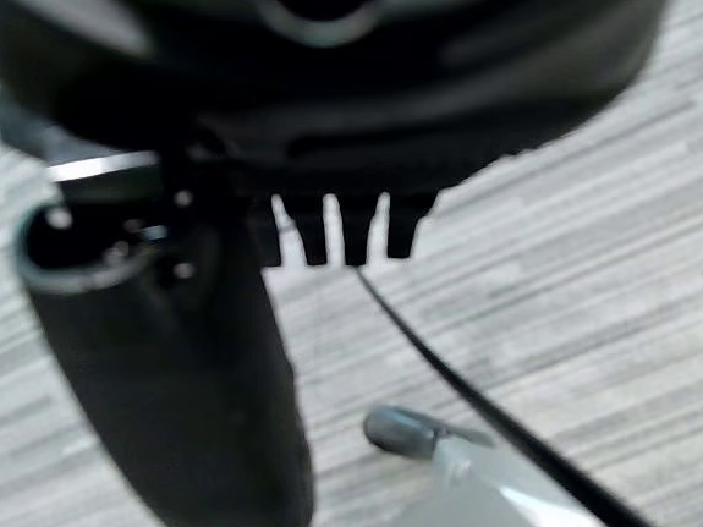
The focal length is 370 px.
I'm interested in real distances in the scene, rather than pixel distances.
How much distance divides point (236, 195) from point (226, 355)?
0.090ft

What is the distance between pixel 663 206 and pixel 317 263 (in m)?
0.688

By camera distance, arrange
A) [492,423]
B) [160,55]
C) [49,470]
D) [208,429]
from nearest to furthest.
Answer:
[160,55], [208,429], [492,423], [49,470]

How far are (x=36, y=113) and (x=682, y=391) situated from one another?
2.419 feet

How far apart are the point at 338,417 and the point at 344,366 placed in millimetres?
81

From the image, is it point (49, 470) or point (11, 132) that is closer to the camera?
point (11, 132)

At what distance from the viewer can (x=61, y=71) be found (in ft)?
0.150

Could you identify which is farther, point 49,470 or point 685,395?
point 49,470

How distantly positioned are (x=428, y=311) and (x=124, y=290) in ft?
1.900

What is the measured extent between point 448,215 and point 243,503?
0.609 metres

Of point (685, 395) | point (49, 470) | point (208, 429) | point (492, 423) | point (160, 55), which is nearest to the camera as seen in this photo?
point (160, 55)

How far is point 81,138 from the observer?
5.1cm

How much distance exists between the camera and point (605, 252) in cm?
58.5

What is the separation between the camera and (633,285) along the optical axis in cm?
56.8

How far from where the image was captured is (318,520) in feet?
1.843

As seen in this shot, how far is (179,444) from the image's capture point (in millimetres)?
67

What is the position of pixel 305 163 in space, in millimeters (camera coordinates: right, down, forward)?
(-8, -17, 61)

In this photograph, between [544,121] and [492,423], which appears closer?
[544,121]

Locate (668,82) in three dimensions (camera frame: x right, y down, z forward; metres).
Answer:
(0.545, -0.311, 0.625)

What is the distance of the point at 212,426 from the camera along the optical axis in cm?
6.6

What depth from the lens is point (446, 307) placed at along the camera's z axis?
1.967 ft

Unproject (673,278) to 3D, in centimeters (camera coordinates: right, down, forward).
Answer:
(49.6, 2.3, 56.0)

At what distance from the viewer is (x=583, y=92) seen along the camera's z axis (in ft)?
0.199
